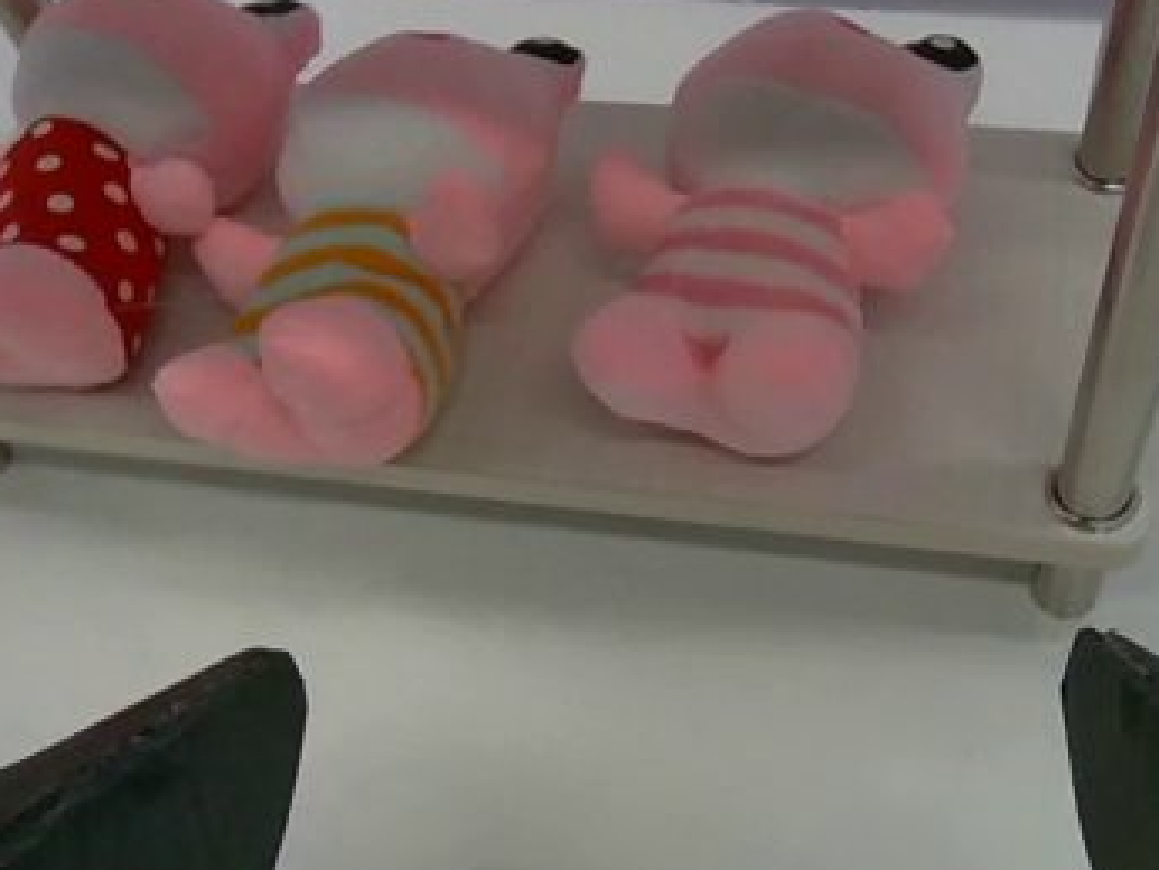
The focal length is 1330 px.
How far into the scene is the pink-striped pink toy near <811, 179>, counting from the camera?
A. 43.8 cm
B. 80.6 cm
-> A
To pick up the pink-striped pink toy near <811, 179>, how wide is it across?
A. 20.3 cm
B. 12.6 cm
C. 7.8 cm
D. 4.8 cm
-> B
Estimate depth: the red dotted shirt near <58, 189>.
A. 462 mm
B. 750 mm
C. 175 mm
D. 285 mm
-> A
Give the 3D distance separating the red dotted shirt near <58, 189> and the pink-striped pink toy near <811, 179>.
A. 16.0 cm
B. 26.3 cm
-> B
